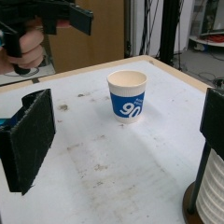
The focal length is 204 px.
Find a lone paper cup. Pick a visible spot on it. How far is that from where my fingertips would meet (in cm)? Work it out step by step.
Where the fingertips would meet: at (127, 123), depth: about 11.2 cm
Lone paper cup: at (127, 96), depth: about 38.2 cm
Forward = object depth - fingertip depth = 38.2 - 11.2 = 27.0 cm
Right of the fingertips: about 2.0 cm
Down from the fingertips: about -3.5 cm
Straight-line distance = sqrt(forward^2 + right^2 + down^2) = sqrt(27.0^2 + 2.0^2 + (-3.5)^2) = 27.3 cm
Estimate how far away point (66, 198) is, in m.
0.29
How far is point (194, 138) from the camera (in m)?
0.38
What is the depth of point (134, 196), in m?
0.29
